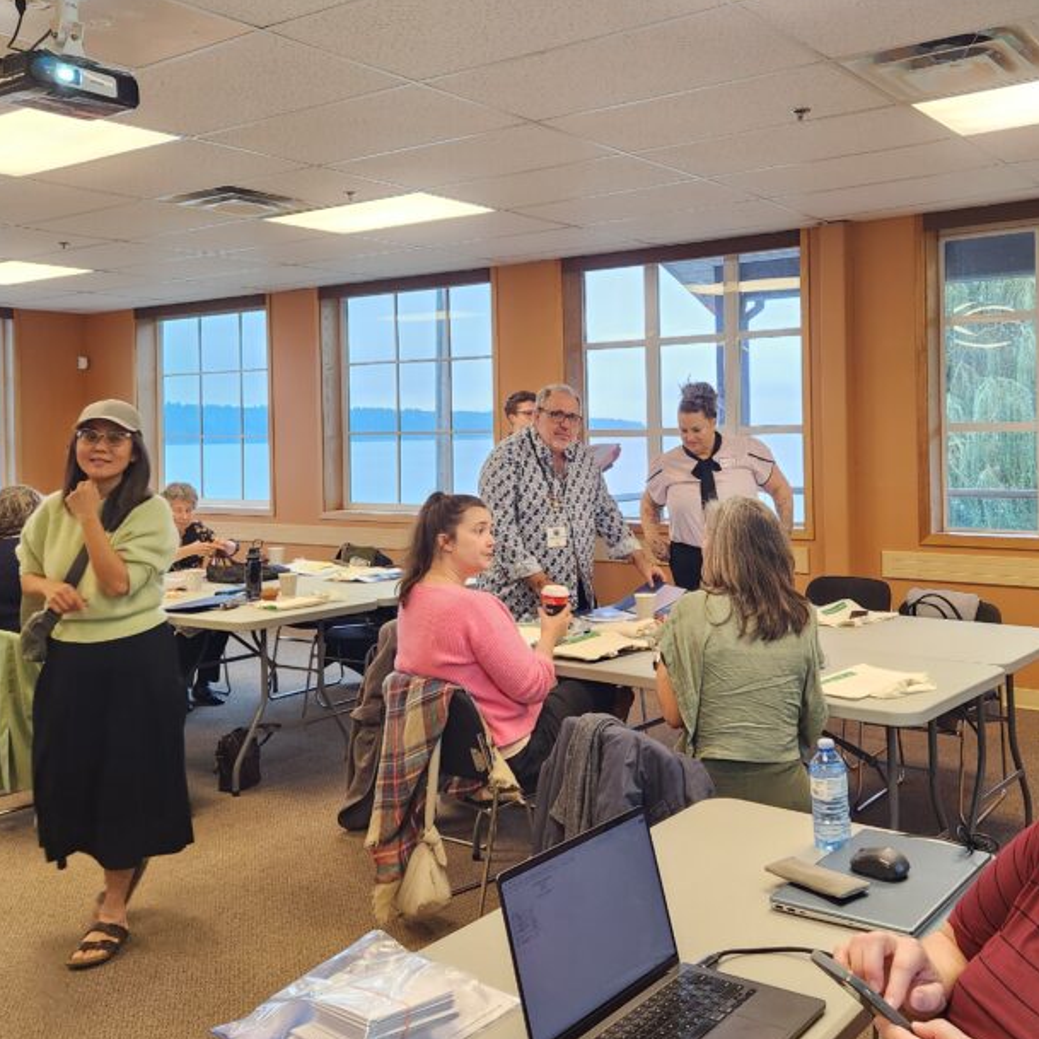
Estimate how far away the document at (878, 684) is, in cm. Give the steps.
Endpoints: (821, 687), (934, 682)
Real size ≈ 32.8 cm
Size in pixels = sqrt((934 - 821)^2 + (687 - 682)^2) = 113 px
Focal length ≈ 1160 px
Depth = focal length * real size / size in pixels = 1160 * 32.8 / 113 = 336.7 cm
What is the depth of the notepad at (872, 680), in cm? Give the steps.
Endpoints: (822, 687), (934, 682)
Real size ≈ 32.6 cm
Size in pixels = sqrt((934 - 822)^2 + (687 - 682)^2) = 112 px
Depth = focal length * real size / size in pixels = 1160 * 32.6 / 112 = 337.6 cm
